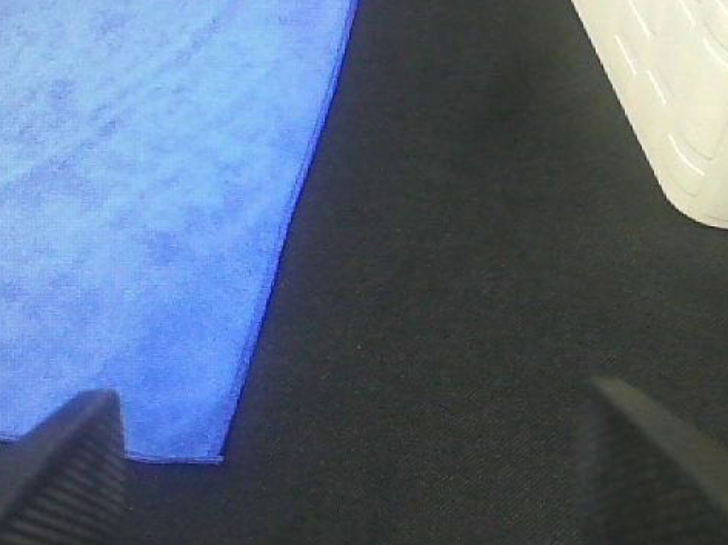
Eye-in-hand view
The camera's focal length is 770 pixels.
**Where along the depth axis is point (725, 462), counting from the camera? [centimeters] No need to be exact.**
9 cm.

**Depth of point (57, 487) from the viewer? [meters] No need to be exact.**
0.09 m.

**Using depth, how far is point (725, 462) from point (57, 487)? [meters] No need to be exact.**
0.08 m.

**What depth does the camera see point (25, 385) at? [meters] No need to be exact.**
0.39 m.

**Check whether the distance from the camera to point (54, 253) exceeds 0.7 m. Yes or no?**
No.

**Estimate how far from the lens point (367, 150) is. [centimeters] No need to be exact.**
47 cm.

